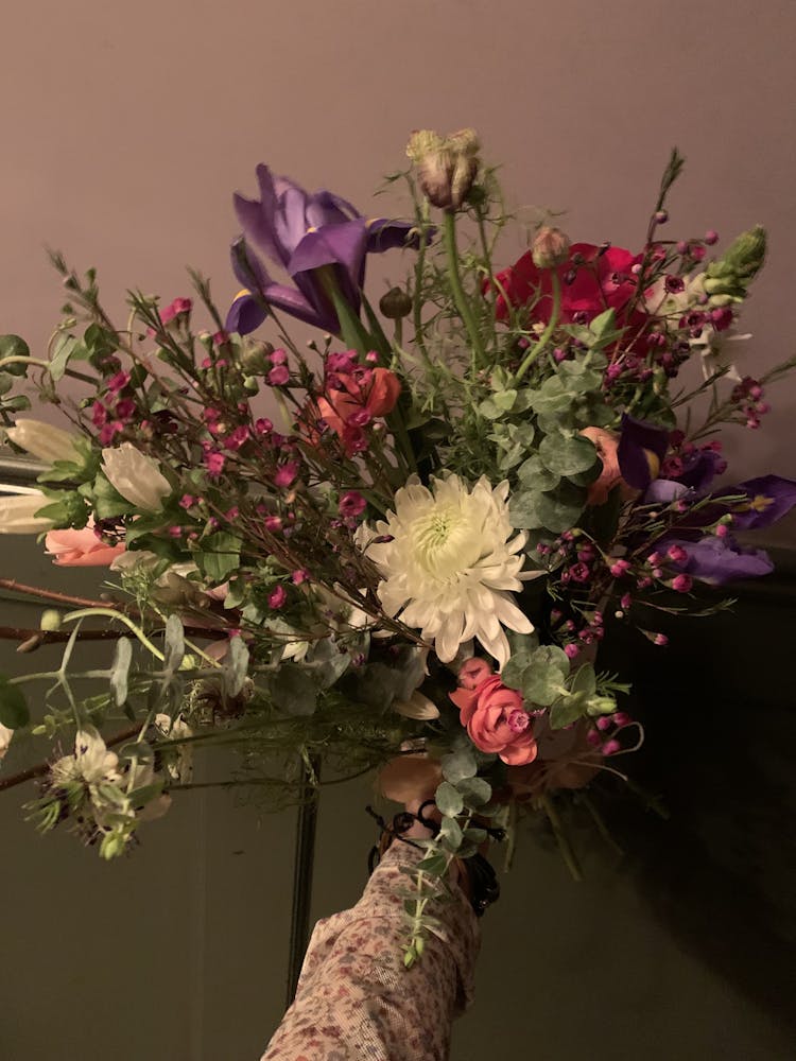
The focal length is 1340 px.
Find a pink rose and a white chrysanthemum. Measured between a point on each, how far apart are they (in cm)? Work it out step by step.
Pink rose: at (497, 720), depth ≈ 67.5 cm
White chrysanthemum: at (452, 564), depth ≈ 66.2 cm
Gap across the image ≈ 8.2 cm
Depth gap = 67.5 - 66.2 = 1.3 cm
Total distance = √(gap across the image² + depth gap²) = √(8.2² + 1.3²) = 8.3 cm
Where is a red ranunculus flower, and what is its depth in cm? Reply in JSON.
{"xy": [575, 294], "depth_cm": 70.1}
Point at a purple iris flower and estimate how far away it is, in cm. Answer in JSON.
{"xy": [303, 253], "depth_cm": 65.6}
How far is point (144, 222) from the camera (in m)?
1.000
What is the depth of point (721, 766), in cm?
96.9
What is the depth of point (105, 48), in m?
0.950
